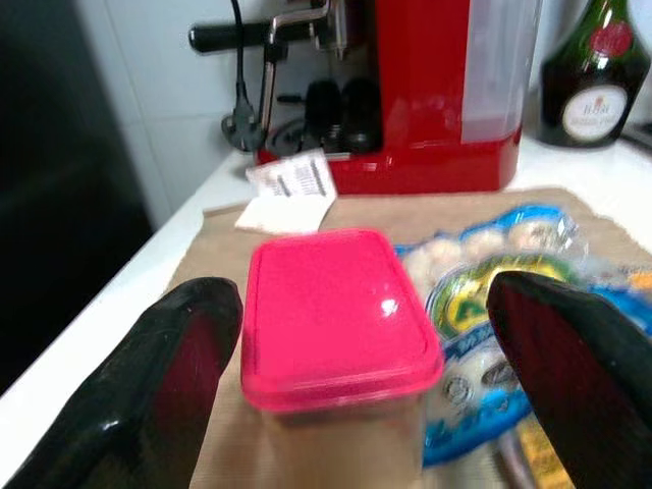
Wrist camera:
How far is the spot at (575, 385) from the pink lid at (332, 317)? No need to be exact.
It's about 8 cm.
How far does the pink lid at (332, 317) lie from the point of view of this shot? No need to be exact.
It's 14 cm away.
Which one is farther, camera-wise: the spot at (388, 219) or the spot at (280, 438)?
The spot at (388, 219) is the farther one.
